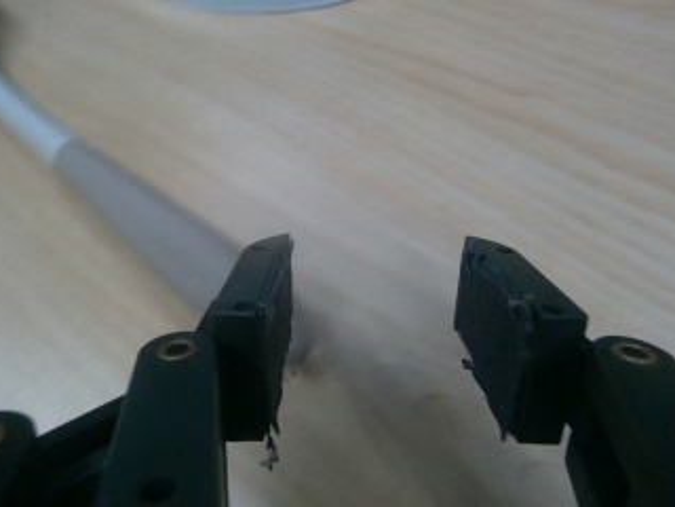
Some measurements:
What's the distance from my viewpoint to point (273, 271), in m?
about 0.085 m
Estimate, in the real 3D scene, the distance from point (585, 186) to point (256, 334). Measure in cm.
about 14.0 cm
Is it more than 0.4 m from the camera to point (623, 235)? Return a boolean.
false
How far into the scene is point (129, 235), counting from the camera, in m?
about 0.156 m
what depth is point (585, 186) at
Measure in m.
about 0.163 m
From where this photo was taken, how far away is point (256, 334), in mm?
about 72 mm
